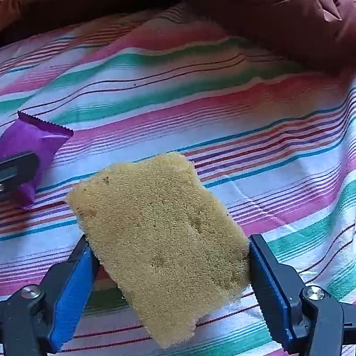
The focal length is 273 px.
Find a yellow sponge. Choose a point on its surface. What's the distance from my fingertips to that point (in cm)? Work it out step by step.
Where the fingertips would meet: pixel (174, 240), depth ≈ 12.9 cm
Yellow sponge: pixel (164, 250), depth ≈ 10.7 cm
Forward = object depth − fingertip depth = 10.7 − 12.9 = -2.2 cm
Right of the fingertips ≈ -0.4 cm
Down from the fingertips ≈ -0.2 cm
Distance = √(forward² + right² + down²) = √((-2.2)² + (-0.4)² + (-0.2)²) = 2.2 cm
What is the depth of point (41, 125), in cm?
17.2
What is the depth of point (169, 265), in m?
0.104
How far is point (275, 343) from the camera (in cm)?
12.0
